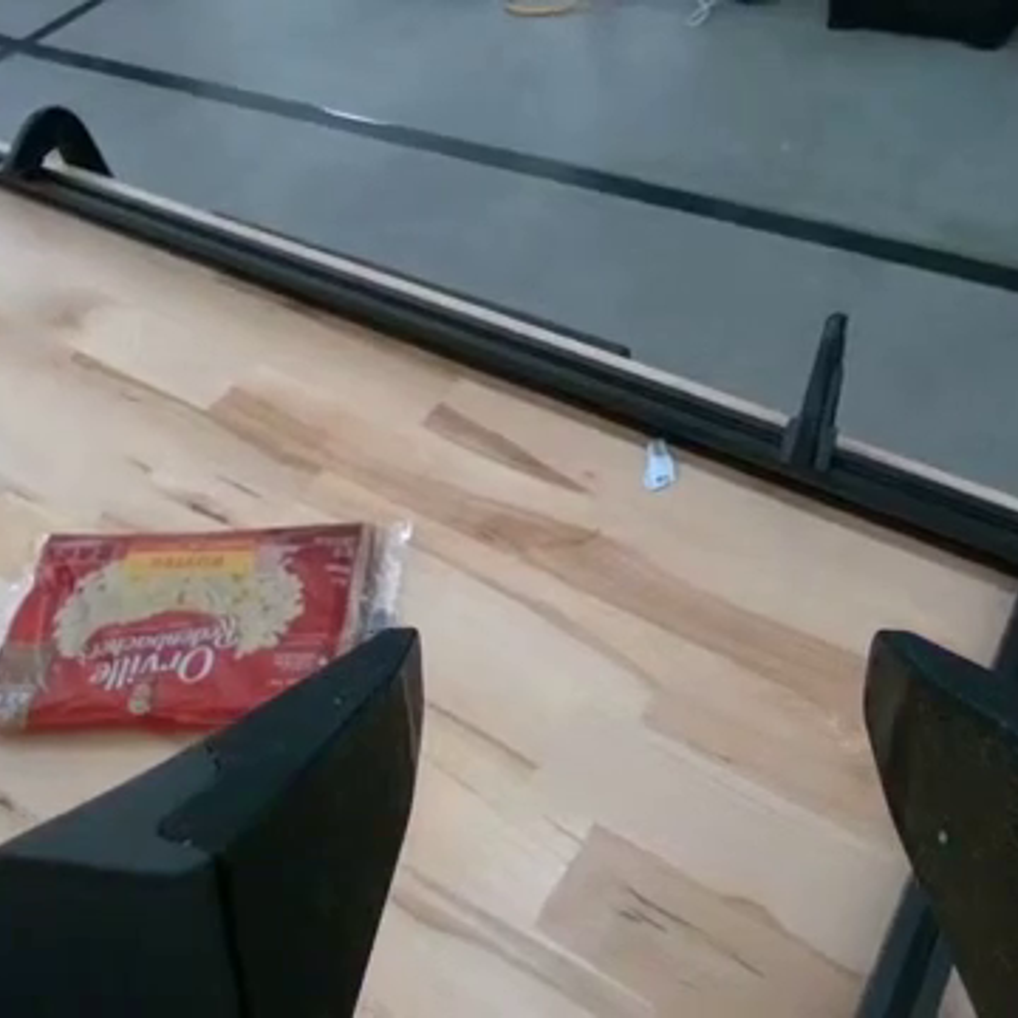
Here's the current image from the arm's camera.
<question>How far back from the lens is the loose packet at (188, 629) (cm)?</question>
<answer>41.3</answer>
